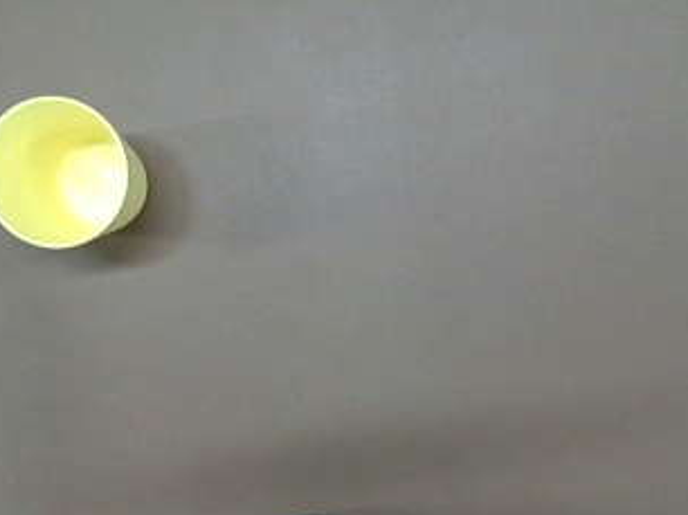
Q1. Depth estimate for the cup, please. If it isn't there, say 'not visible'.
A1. 53.6 cm

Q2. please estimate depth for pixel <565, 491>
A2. 53.8 cm

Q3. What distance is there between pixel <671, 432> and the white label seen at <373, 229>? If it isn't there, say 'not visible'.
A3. not visible

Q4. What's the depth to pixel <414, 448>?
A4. 54.0 cm

